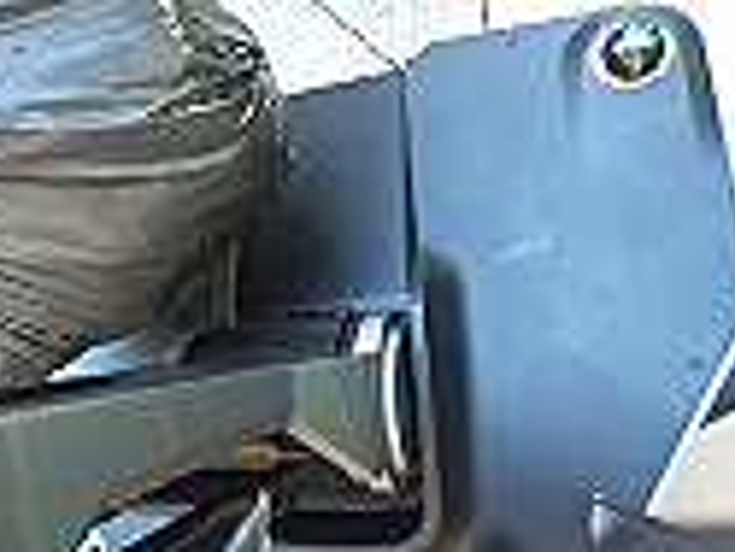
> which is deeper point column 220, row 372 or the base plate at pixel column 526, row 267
The base plate at pixel column 526, row 267 sits farther back.
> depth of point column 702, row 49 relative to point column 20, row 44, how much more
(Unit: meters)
Just about 0.138 metres.
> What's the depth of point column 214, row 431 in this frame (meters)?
Roughly 0.201 metres from the viewpoint.
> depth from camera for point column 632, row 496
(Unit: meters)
It's about 0.354 metres away.
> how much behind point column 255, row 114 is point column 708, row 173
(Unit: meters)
The gap is 0.061 metres.
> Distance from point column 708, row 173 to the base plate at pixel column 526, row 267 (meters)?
Estimated: 0.141 metres.
